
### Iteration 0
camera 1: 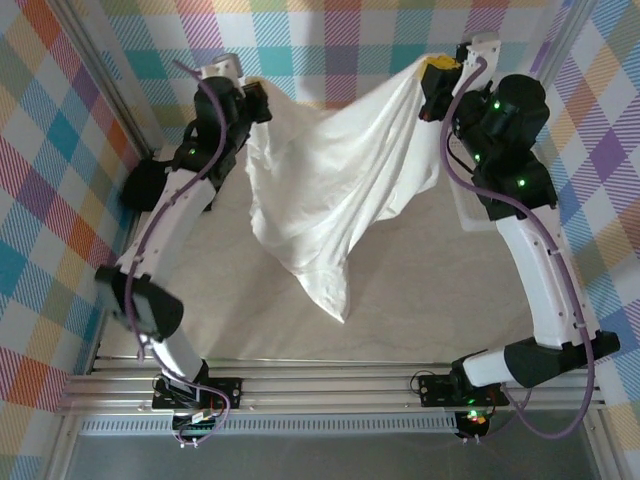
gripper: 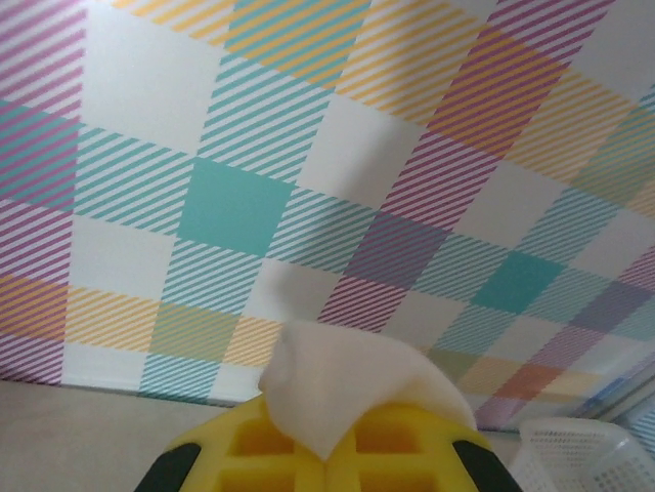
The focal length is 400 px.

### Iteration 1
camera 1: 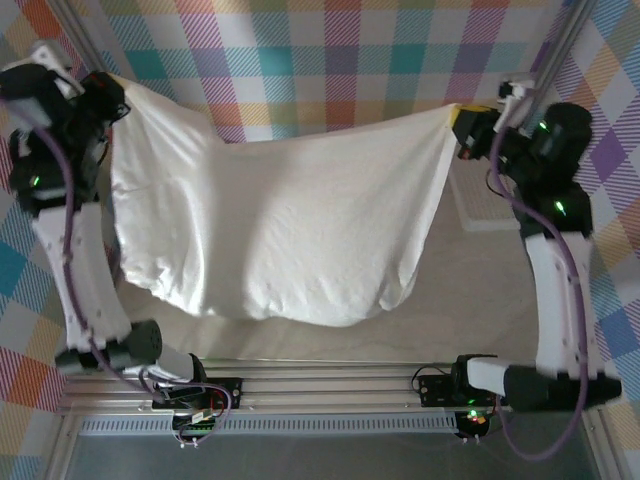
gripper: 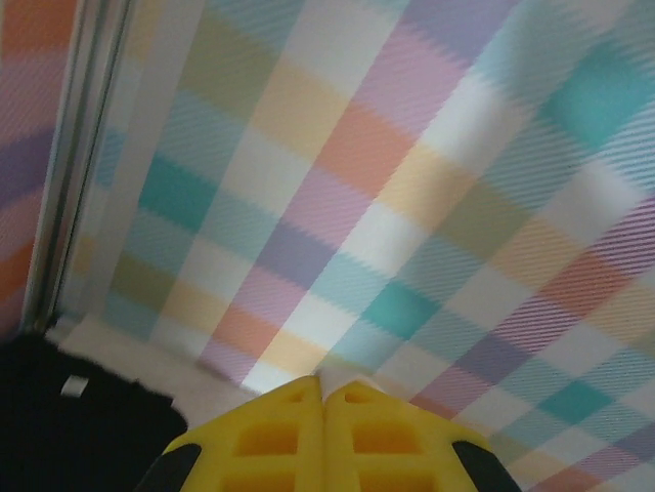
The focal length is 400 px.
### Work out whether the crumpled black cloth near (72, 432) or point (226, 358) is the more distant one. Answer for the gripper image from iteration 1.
Point (226, 358).

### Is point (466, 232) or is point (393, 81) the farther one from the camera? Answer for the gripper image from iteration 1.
Point (466, 232).

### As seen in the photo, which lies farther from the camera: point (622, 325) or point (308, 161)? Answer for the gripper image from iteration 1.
Point (622, 325).

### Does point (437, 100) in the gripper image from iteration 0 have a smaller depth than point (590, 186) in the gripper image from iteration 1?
Yes.

